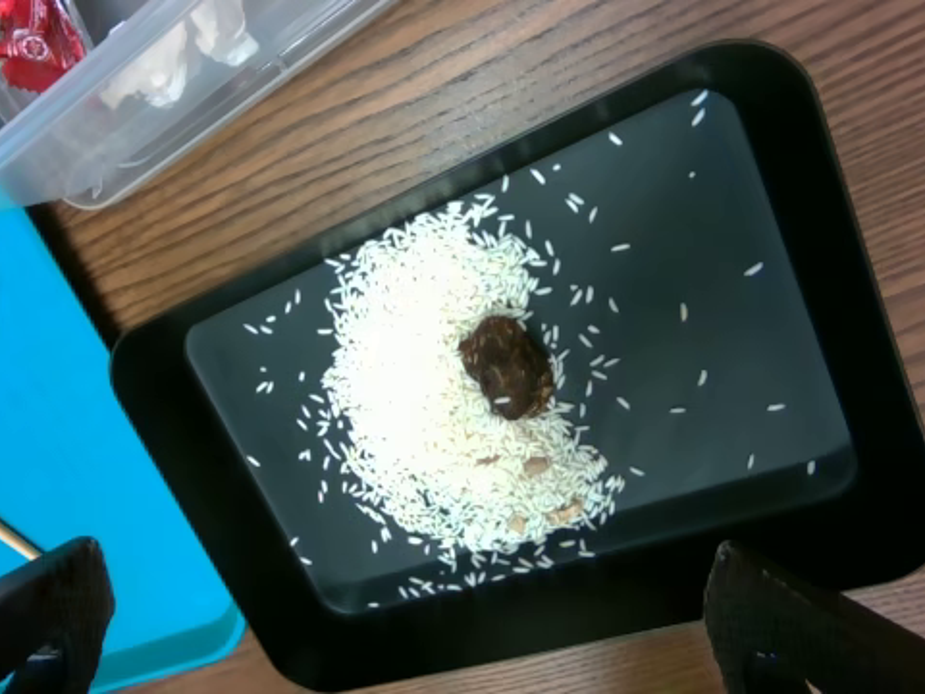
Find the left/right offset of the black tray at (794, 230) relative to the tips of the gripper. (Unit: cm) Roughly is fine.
My estimate is 13 cm right.
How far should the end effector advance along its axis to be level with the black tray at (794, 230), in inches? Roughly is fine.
It's 6 in.
